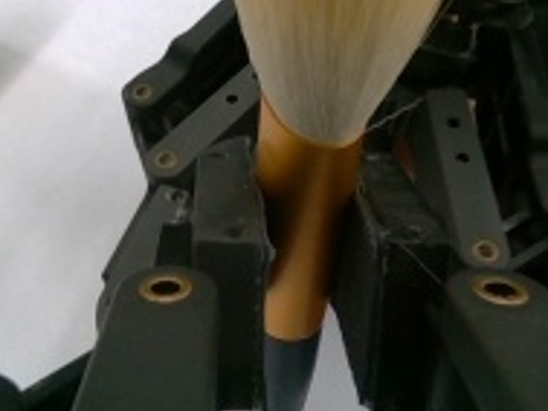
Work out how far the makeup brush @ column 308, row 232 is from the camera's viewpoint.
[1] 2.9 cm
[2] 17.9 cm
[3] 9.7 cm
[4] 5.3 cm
[3] 9.7 cm
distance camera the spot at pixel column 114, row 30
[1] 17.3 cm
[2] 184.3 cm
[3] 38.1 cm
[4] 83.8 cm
[3] 38.1 cm
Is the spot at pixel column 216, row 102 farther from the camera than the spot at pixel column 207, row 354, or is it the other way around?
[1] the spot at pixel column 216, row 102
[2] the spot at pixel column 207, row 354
[1] the spot at pixel column 216, row 102
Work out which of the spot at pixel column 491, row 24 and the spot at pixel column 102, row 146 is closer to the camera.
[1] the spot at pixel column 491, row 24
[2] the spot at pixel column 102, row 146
[1] the spot at pixel column 491, row 24
